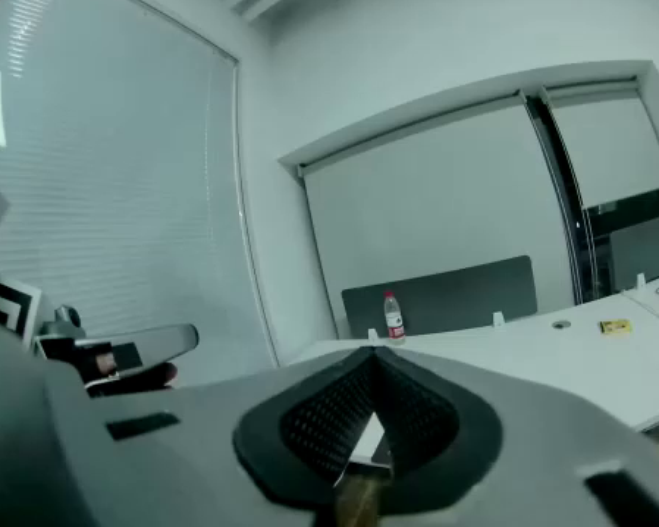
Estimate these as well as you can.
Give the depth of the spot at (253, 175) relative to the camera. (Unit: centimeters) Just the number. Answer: 111
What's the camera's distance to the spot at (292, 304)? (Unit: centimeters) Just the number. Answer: 118
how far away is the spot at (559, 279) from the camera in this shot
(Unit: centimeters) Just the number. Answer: 68
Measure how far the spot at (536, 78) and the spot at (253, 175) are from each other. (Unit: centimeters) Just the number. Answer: 155
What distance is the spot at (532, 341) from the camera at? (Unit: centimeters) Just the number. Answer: 54
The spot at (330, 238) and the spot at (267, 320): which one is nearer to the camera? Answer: spot at (267, 320)
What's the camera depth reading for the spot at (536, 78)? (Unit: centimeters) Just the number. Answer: 56
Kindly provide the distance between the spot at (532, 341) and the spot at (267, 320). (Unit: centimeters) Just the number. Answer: 108
